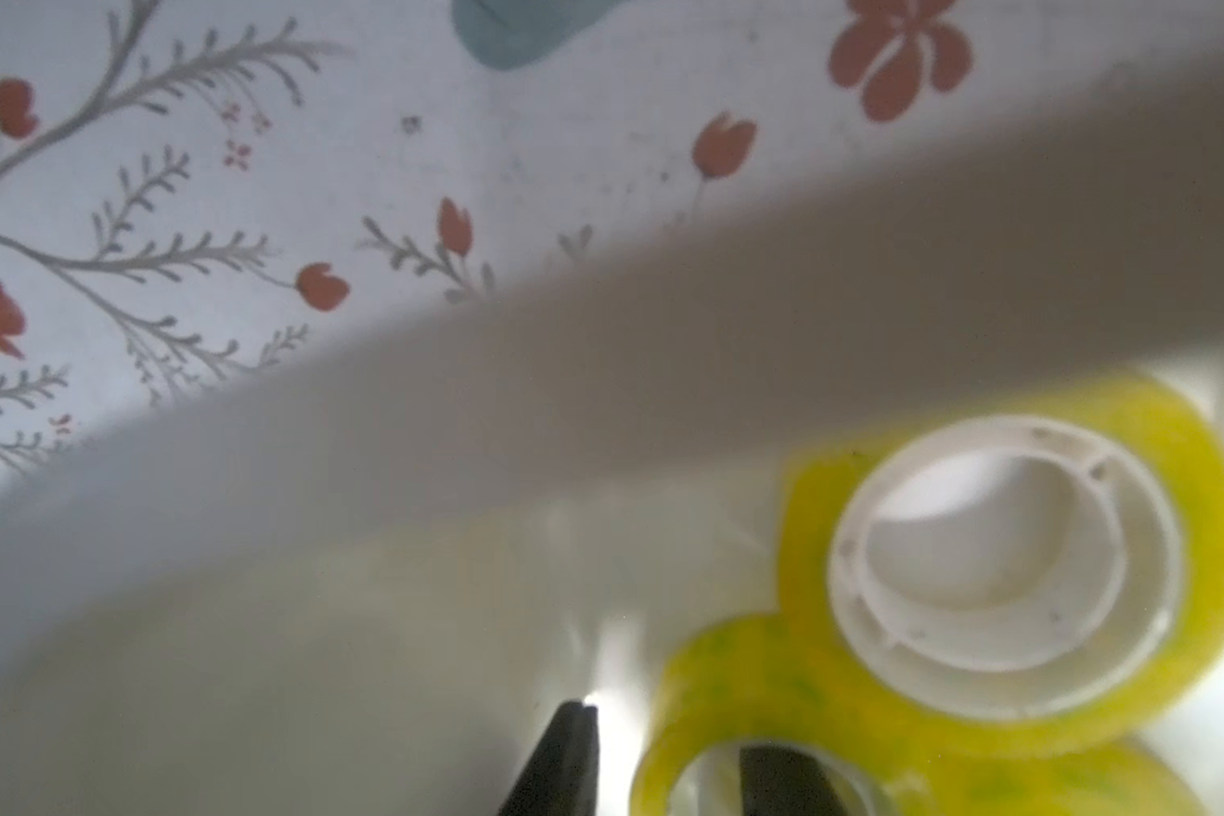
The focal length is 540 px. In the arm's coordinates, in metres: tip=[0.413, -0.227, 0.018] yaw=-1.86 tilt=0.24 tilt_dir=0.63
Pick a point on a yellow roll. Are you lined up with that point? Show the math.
Yellow roll: at (1152, 430)
Spot straight below the gripper: (662, 727)
Gap right in the picture ≈ 0.052 m
Gap up in the picture ≈ 0.060 m
Picture right, in the arm's axes = (cos(yaw), sin(yaw)) = (cos(-1.86), sin(-1.86)) = (-0.285, -0.958)
Picture up, in the arm's axes = (-sin(yaw), cos(yaw)) = (0.958, -0.285)
Move = gap right × picture right + gap up × picture up = 0.052 × (-0.285, -0.958) + 0.060 × (0.958, -0.285) = (0.043, -0.067) m
Target = tip + move = (0.413, -0.227) + (0.043, -0.067) = (0.456, -0.294) m
Length of the move = √(0.043² + (-0.067)²) = 0.080 m
Lined up (within 0.02 m)? 0.080 ≥ 0.02, so no
